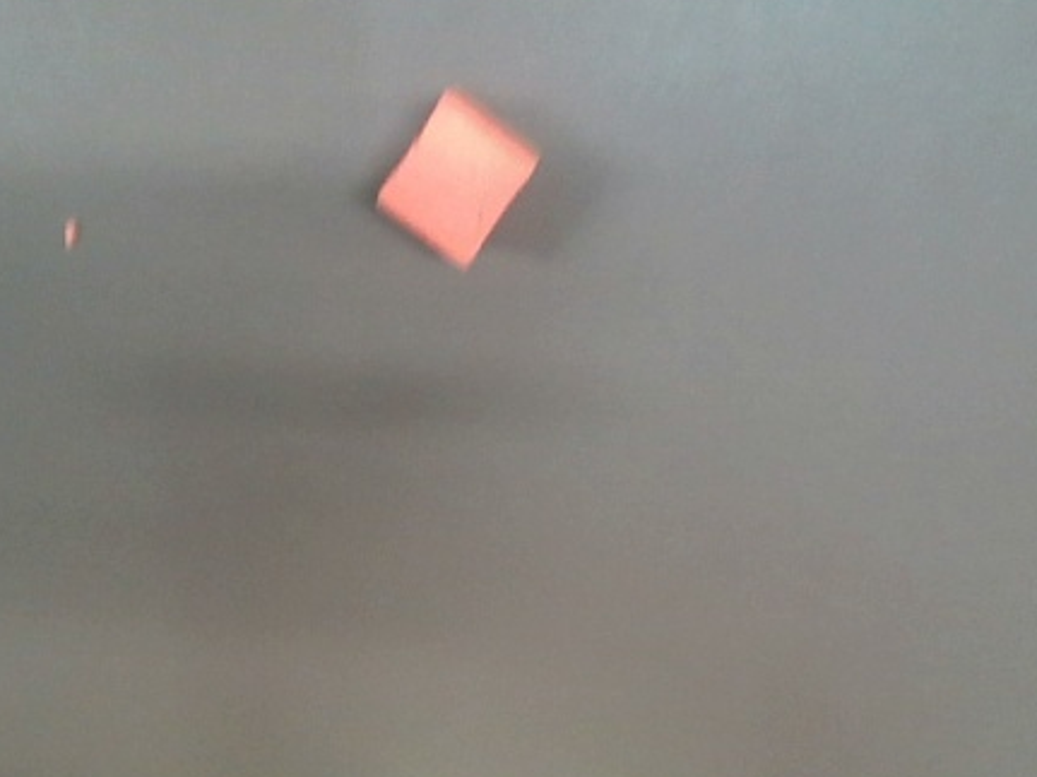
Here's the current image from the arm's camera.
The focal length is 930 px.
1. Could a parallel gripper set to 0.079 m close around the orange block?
Yes
